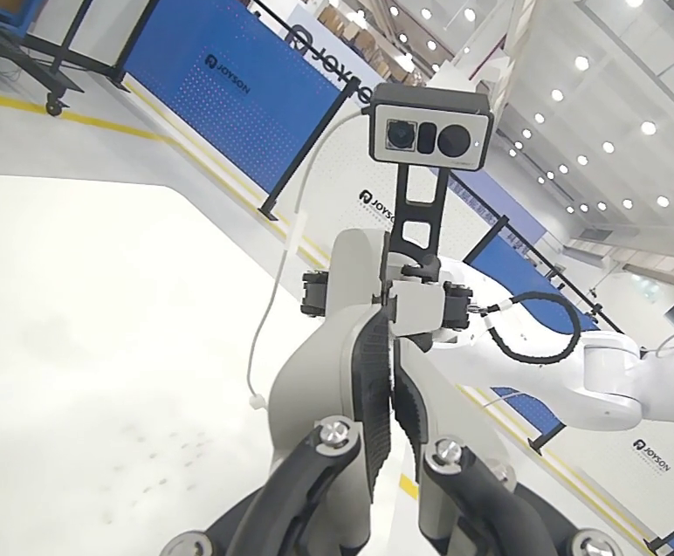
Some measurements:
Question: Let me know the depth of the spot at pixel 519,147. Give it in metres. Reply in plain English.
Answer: In camera coordinates, the spot at pixel 519,147 has a depth of 6.393 m.

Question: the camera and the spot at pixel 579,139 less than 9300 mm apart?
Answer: yes

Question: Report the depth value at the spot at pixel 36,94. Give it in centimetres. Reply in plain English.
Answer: In this image, the depth of the spot at pixel 36,94 is roughly 245.0 cm.

